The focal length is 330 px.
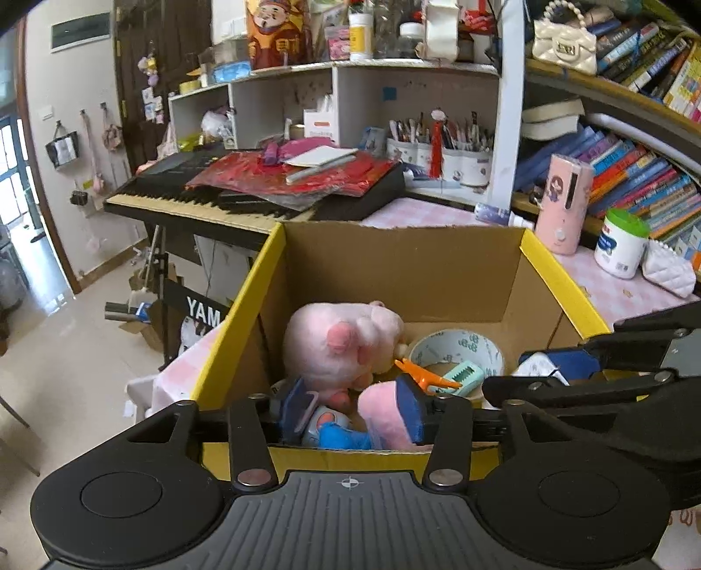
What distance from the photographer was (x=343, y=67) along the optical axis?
2.134 feet

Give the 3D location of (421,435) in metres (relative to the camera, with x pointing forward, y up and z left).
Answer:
(0.091, -0.040, -0.021)

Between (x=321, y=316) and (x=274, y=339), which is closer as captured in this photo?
(x=321, y=316)

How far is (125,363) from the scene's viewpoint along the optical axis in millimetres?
1266

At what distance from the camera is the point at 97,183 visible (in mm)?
1579

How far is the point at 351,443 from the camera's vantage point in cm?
18.6

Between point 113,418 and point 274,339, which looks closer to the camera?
point 274,339

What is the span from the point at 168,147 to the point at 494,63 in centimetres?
164.7

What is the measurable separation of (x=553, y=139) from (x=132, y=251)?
2.620 meters

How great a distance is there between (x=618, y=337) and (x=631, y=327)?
0.015 meters

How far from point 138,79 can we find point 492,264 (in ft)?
7.314

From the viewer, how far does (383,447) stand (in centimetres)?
19.3

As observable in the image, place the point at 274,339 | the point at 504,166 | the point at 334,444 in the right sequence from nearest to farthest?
the point at 334,444
the point at 274,339
the point at 504,166

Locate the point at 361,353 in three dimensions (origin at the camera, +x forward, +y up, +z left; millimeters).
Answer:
(238, -37, -7)

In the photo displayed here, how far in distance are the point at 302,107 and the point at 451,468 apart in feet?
3.869

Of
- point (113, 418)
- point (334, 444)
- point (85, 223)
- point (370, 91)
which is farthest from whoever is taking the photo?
point (85, 223)

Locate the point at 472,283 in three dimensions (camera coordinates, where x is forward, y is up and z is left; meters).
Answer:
(0.312, 0.020, -0.120)

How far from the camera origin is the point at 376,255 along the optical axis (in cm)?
30.0

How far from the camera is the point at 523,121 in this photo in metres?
0.505

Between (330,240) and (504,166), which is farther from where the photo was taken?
(504,166)

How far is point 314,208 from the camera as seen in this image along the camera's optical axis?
562mm

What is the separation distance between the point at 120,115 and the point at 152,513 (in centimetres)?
259.2

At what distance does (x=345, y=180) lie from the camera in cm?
57.3
